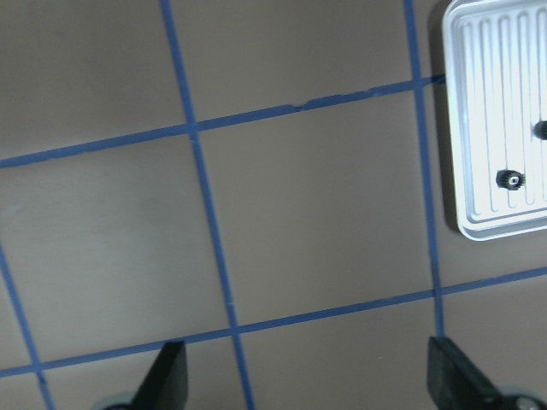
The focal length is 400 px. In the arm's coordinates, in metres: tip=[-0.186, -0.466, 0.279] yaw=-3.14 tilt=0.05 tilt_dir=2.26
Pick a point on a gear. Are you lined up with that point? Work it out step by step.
Gear: pixel (509, 179)
Where the gripper would land: (277, 218)
Gap right in the picture: about 0.253 m
Gap up in the picture: about 0.038 m
Picture right, in the arm's axes = (cos(yaw), sin(yaw)) = (cos(-3.14), sin(-3.14)) = (-1.000, -0.002)
Picture up, in the arm's axes = (-sin(yaw), cos(yaw)) = (0.002, -1.000)
Move = gap right * picture right + gap up * picture up = 0.253 * (-1.000, -0.002) + 0.038 * (0.002, -1.000) = (-0.253, -0.039) m
New position = tip + move = (-0.186, -0.466) + (-0.253, -0.039) = (-0.439, -0.505) m
Length of the move = sqrt((-0.253)^2 + (-0.039)^2) = 0.256 m
Lined up (within 0.02 m)? 0.256 >= 0.02, so no
